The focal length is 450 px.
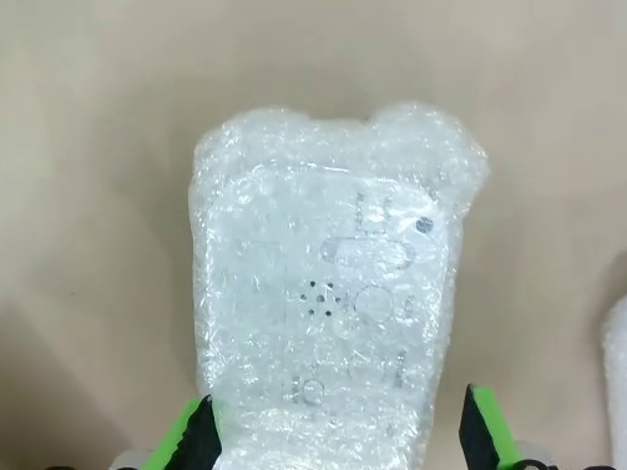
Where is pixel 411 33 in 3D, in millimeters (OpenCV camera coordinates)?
(37, -77, 158)

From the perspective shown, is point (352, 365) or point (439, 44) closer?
point (352, 365)

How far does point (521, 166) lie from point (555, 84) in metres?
0.038

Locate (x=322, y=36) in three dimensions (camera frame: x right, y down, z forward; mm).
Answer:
(3, -75, 160)

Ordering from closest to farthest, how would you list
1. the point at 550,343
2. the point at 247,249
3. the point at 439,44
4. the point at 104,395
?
the point at 247,249 < the point at 439,44 < the point at 550,343 < the point at 104,395

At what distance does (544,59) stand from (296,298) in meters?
0.135

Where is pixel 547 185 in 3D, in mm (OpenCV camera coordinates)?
(94, -21, 165)

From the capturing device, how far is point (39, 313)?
7.59 inches

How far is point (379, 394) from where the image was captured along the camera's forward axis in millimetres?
128

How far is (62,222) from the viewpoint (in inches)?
7.17

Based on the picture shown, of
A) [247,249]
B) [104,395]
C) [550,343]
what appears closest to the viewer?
[247,249]

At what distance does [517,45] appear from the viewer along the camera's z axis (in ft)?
0.509

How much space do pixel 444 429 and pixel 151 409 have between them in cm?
14.1

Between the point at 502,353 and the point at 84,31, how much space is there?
0.229 metres

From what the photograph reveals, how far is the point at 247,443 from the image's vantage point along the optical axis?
0.445ft

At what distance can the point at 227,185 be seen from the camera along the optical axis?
0.122m

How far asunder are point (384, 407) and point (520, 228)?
92mm

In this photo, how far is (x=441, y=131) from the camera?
13.4 centimetres

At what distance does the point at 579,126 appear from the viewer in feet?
0.522

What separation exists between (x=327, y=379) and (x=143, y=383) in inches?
4.39

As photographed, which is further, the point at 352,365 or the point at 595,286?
the point at 595,286

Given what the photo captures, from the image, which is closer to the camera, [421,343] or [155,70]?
[421,343]

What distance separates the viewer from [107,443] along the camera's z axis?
206mm
